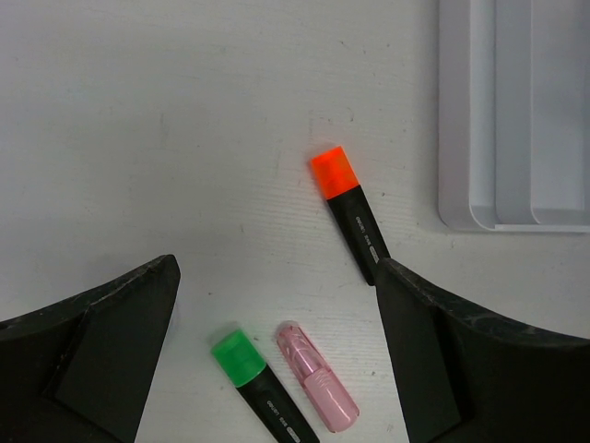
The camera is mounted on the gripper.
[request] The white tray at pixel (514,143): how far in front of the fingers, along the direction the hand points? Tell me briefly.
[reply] About 14 cm.
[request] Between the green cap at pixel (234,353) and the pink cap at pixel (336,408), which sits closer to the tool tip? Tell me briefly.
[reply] Closest is the green cap.
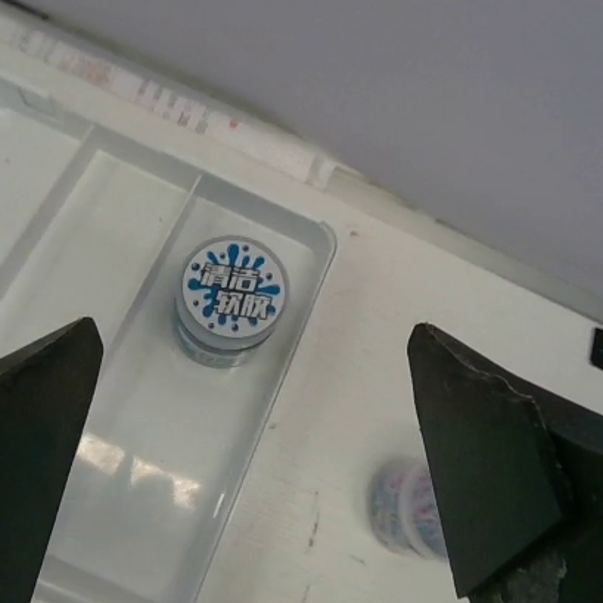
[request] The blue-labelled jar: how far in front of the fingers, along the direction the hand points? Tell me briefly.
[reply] About 12 cm.
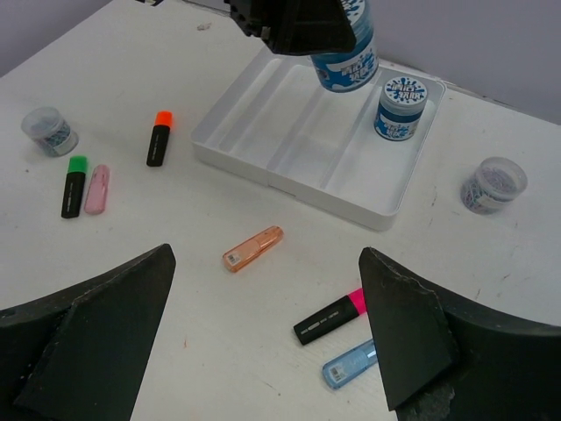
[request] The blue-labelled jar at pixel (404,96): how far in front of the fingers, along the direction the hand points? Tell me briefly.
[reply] About 34 cm.
